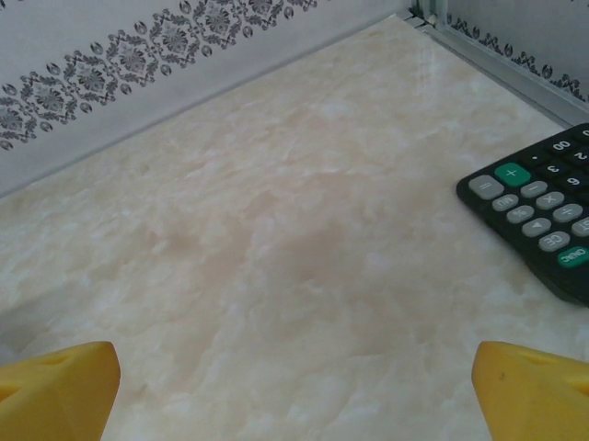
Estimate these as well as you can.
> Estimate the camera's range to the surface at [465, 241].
~256 millimeters.
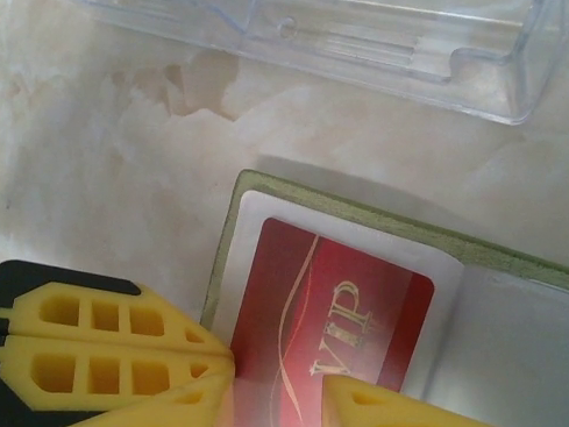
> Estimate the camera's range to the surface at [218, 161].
~170 millimeters.
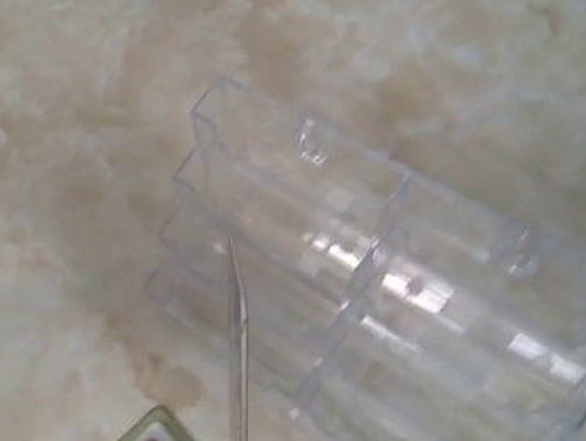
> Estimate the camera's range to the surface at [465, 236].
~340 millimeters.
